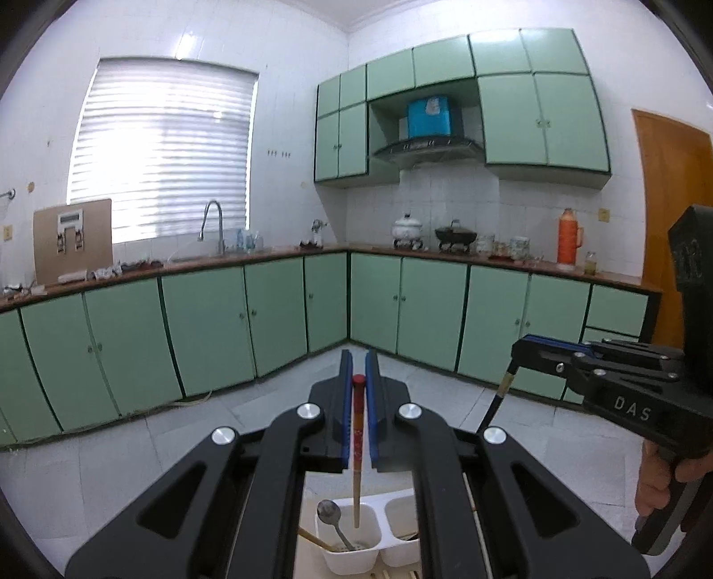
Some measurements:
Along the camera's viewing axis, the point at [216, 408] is 1.27 metres out.
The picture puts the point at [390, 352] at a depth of 1.99 metres.
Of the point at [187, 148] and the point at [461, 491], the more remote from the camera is the point at [187, 148].
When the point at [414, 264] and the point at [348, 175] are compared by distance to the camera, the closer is the point at [414, 264].
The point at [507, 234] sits 1.74 metres from the camera.
